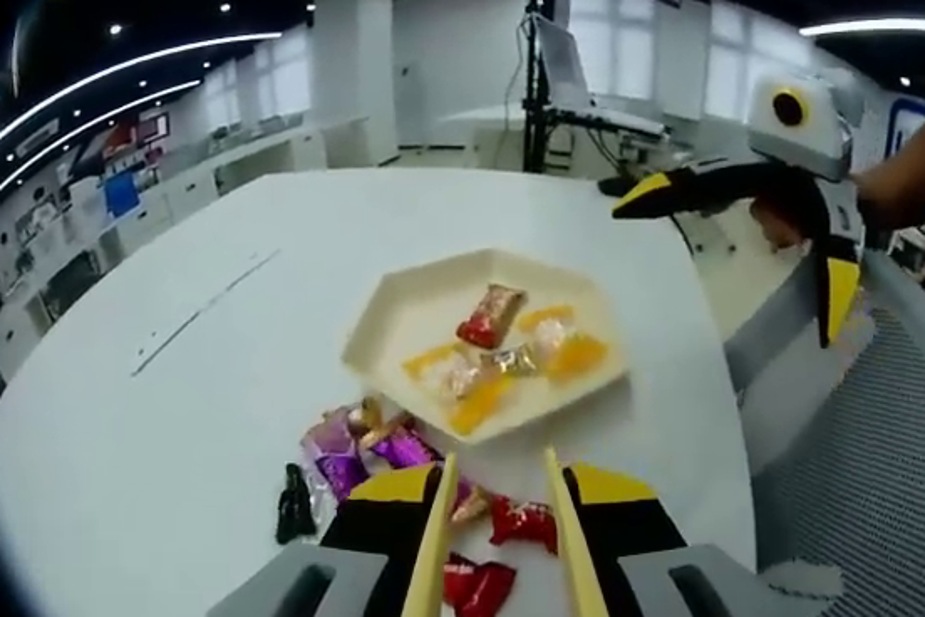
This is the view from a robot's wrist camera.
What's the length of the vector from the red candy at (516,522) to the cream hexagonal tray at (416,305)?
0.220 meters.
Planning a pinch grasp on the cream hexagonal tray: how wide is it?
0.201 meters.
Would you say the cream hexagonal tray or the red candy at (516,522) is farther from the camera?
The cream hexagonal tray.
